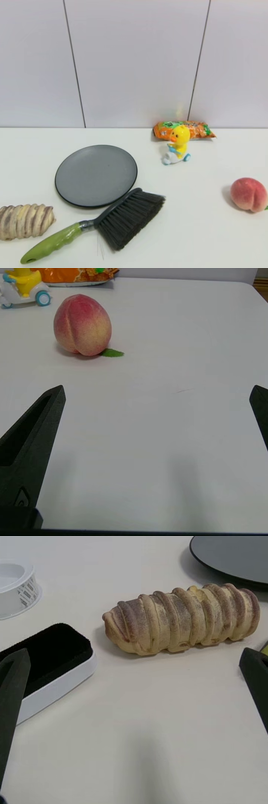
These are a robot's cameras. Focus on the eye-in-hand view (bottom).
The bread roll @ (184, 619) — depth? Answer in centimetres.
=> 25.0 centimetres
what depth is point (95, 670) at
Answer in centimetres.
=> 25.8 centimetres
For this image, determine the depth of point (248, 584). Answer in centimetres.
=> 32.6 centimetres
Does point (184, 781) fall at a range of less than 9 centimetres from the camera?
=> no
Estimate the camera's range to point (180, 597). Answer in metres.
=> 0.261 metres
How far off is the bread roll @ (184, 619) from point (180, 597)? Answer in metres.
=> 0.024 metres
